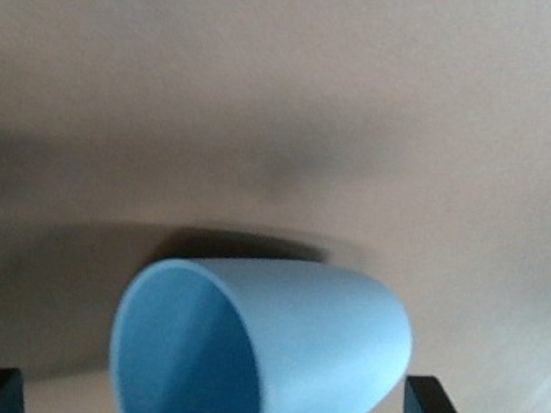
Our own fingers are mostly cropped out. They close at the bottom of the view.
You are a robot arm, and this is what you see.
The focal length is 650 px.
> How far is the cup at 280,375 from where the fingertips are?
3.0 cm
